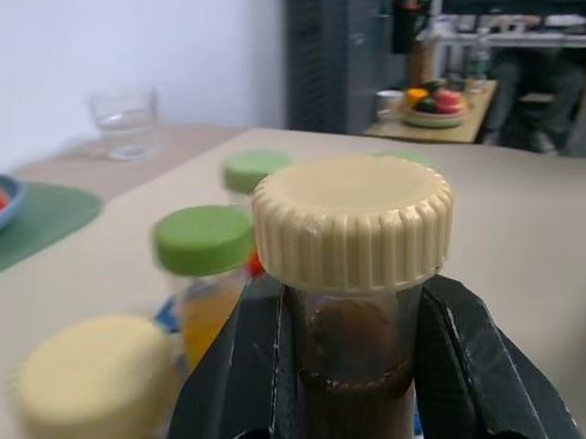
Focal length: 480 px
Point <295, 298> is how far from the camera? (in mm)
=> Approximately 81 millimetres
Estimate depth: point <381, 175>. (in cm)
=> Approximately 8.3 centimetres
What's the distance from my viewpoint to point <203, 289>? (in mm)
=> Approximately 171 millimetres
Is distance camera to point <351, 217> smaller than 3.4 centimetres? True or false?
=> False
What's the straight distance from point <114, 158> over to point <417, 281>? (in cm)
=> Approximately 66.3 centimetres
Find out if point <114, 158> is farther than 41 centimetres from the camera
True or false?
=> True
